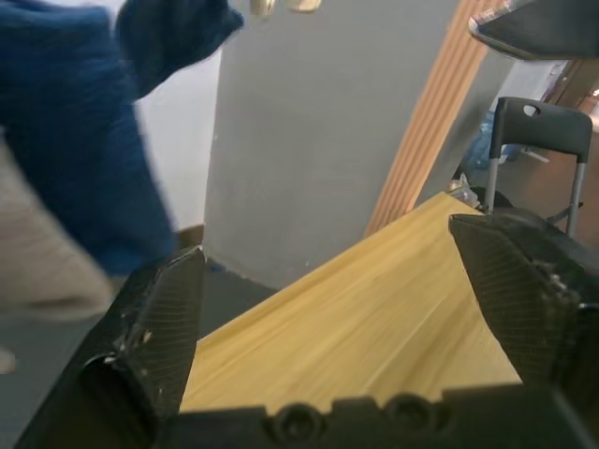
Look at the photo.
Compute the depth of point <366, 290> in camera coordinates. 332 millimetres.
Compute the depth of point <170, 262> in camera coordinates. 87 millimetres.
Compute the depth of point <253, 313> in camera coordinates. 276 millimetres.
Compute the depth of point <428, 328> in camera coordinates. 313 millimetres.
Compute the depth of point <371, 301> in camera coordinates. 322 millimetres.
